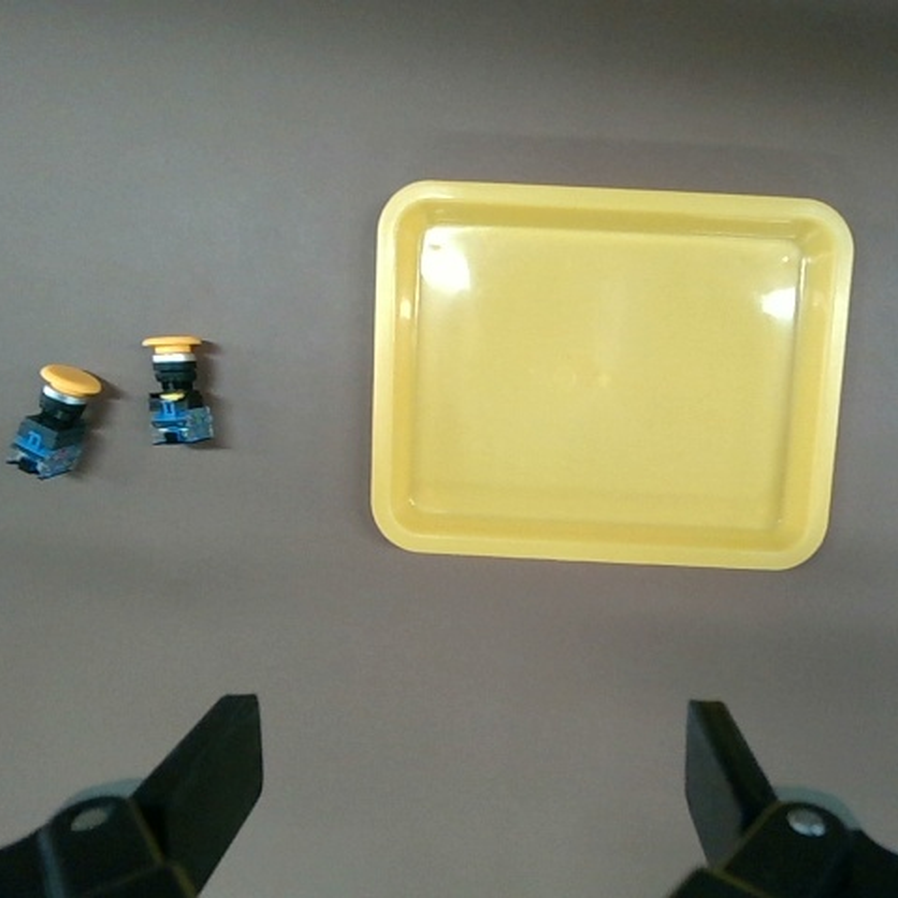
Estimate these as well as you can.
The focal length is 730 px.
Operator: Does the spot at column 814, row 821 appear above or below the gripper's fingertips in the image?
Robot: below
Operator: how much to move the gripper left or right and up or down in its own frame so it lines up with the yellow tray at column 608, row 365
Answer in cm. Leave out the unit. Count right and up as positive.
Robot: 7.4, 8.0
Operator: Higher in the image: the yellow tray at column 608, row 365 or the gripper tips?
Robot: the yellow tray at column 608, row 365
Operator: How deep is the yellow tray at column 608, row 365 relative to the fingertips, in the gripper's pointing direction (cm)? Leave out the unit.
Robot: 38.9
